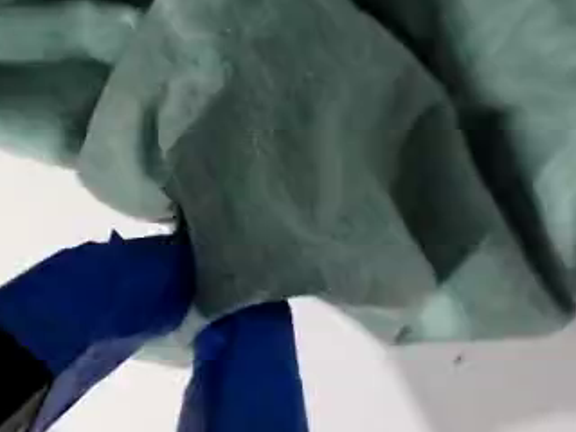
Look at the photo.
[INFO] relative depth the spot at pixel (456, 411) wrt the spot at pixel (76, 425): -5.2cm
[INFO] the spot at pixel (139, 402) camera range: 25.5cm
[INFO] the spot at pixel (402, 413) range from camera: 22.2cm
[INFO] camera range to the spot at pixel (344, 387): 22.6cm
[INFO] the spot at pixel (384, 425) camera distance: 22.6cm
